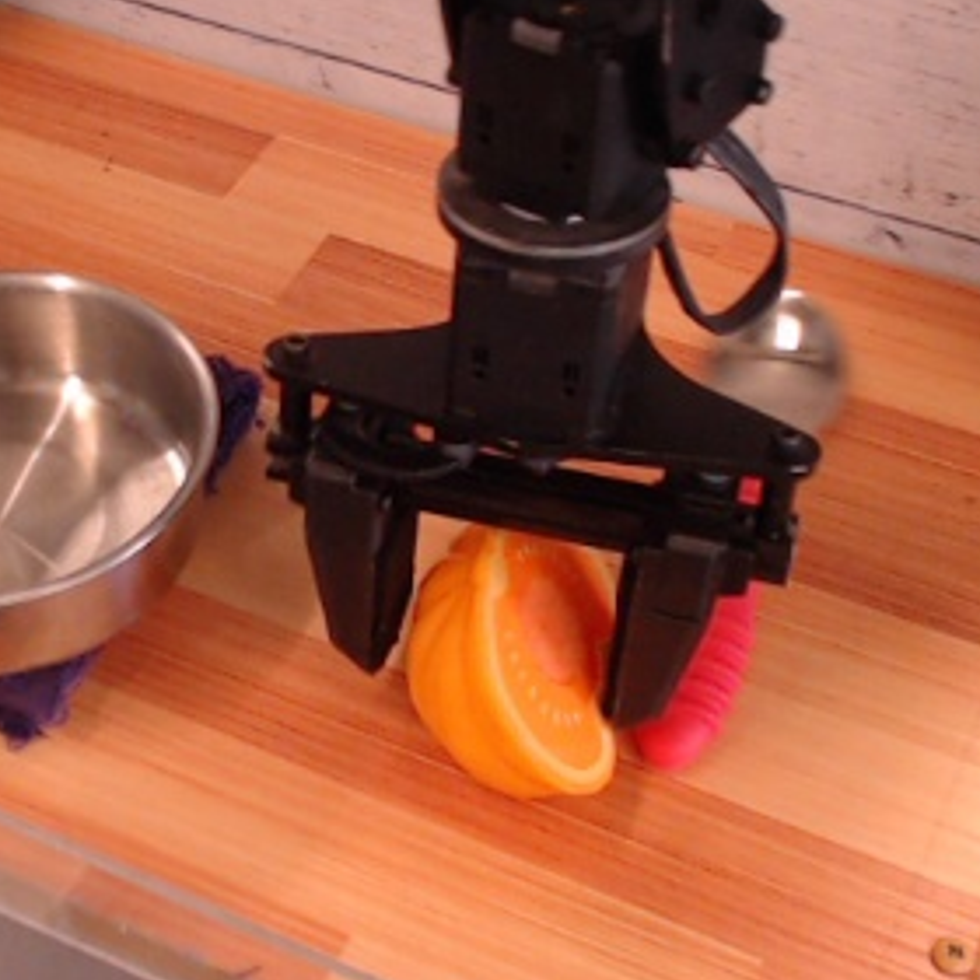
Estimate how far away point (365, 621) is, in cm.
41.8
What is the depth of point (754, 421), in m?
0.38
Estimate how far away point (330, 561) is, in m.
0.41
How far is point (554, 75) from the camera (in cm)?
33.5
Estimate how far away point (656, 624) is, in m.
0.39
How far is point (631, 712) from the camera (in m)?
0.41
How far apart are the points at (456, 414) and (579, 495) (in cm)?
3.1
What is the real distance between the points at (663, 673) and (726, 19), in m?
0.13
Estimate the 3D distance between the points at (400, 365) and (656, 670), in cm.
7.5
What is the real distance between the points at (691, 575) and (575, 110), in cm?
9.4
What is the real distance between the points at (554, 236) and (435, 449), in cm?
6.9
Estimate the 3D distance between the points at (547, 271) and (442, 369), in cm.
5.1
